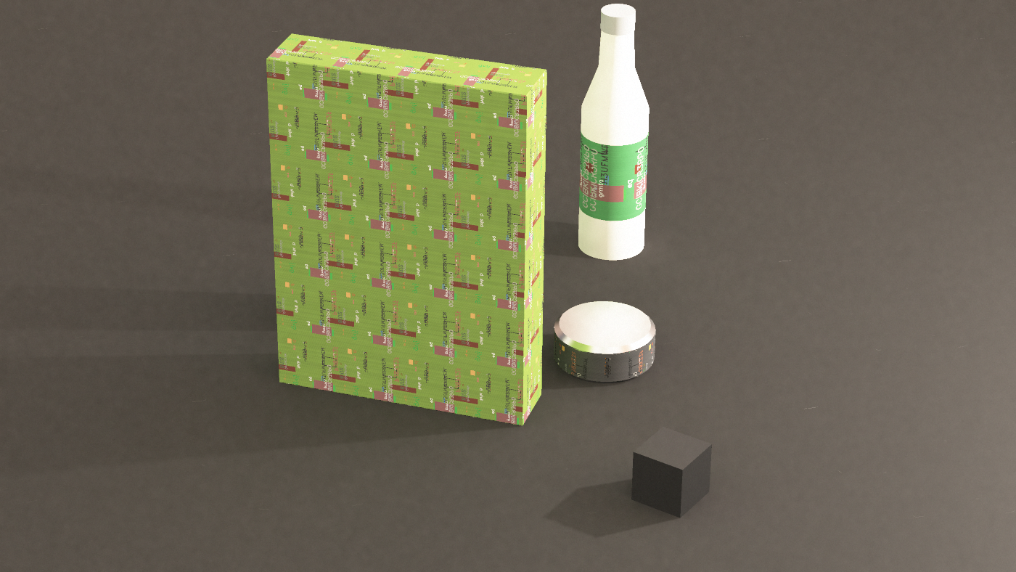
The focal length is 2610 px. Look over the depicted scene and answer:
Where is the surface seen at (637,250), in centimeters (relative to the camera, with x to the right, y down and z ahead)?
(11.7, -3.2, 236.3)

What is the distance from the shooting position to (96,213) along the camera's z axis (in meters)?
2.427

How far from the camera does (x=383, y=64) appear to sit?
2.012 meters

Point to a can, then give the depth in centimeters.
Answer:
(604, 342), 215.8 centimeters

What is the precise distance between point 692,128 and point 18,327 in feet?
2.384

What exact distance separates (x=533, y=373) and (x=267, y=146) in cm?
54.7

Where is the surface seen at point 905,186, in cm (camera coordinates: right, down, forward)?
(37.9, -9.4, 248.7)

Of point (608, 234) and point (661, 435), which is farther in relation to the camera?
point (608, 234)

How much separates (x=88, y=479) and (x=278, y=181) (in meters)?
0.278

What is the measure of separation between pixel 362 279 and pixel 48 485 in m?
0.296

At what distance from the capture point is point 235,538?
196.8 cm

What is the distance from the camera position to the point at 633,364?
85.12 inches

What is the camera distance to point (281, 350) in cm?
214.8

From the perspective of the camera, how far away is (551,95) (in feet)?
8.727

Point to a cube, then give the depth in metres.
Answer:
(671, 472), 1.982 metres

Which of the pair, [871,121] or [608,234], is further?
[871,121]

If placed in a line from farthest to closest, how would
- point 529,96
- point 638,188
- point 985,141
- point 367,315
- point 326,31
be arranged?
point 326,31 → point 985,141 → point 638,188 → point 367,315 → point 529,96

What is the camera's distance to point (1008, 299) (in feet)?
7.538

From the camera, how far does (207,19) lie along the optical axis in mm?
2823
